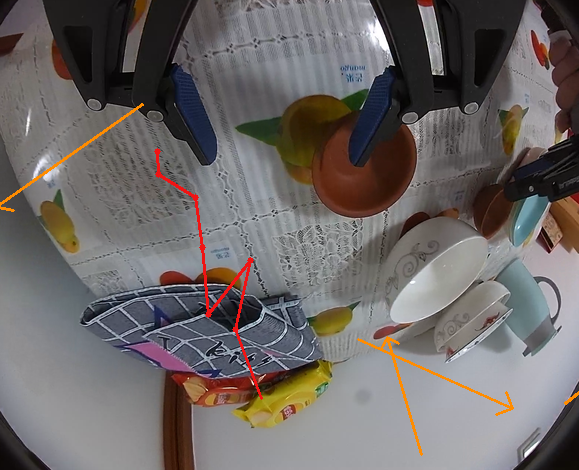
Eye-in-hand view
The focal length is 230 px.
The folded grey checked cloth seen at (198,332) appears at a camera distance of 21.1 centimeters.
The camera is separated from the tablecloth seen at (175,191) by 14.5 centimeters.
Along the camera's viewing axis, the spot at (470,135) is 14.4 centimeters out.
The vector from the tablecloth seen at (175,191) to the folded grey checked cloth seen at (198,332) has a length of 15.0 centimeters.
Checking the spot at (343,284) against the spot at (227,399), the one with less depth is the spot at (343,284).
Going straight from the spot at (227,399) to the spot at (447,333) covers 40.9 centimeters.
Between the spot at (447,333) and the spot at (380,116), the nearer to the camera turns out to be the spot at (380,116).
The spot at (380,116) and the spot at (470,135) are 15.7 centimeters apart.
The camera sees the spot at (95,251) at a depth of 16.1 centimeters.
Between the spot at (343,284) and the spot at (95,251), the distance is 25.9 centimeters.
